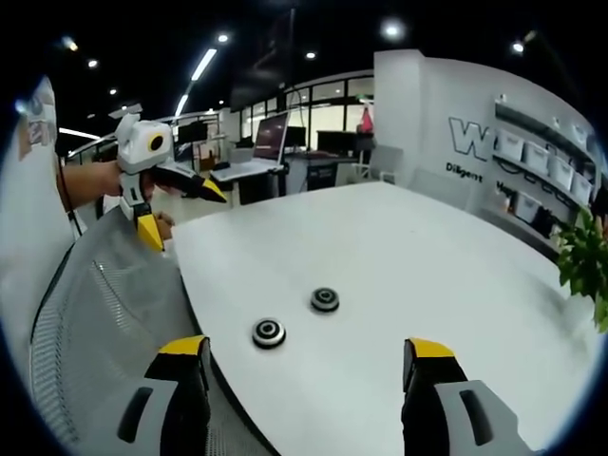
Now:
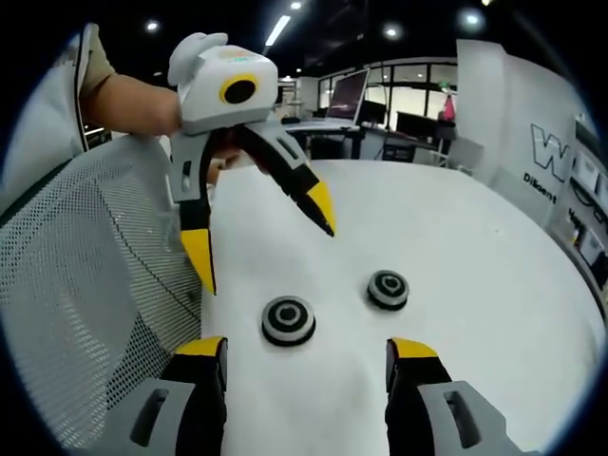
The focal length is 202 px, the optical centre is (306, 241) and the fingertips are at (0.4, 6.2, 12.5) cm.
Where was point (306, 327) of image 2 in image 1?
[280, 334]
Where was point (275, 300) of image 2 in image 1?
[258, 321]
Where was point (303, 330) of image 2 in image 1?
[279, 336]
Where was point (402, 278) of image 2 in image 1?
[332, 291]
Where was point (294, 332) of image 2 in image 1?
[273, 338]
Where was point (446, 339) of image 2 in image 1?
[379, 328]
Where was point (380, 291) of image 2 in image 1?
[319, 301]
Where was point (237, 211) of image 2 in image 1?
[193, 264]
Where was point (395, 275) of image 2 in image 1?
[328, 289]
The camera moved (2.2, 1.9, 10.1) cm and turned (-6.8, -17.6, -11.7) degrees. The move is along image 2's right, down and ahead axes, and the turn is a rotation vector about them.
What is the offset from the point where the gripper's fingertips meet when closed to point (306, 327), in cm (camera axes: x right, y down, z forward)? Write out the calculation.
Same point in image 1: (280, 334)
Lens distortion: too large to triangulate
Depth: about 14.7 cm
Right of the camera: about 0.0 cm
Down from the camera: about 6.7 cm
Offset = (right, down, depth) - fingertips = (0.0, 6.7, 14.7) - (0.4, 6.2, 12.5) = (-0.4, 0.5, 2.2) cm
If I closed now, would that point be between the fingertips? no
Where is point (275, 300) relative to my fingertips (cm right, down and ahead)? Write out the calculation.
Same point in image 1: (258, 321)
Lens distortion: too large to triangulate
Depth: about 16.6 cm
Right of the camera: about -2.6 cm
Down from the camera: about 5.1 cm
Offset = (right, down, depth) - fingertips = (-2.6, 5.1, 16.6) - (0.4, 6.2, 12.5) = (-3.0, -1.1, 4.1) cm
If I closed now, would that point be between the fingertips? no
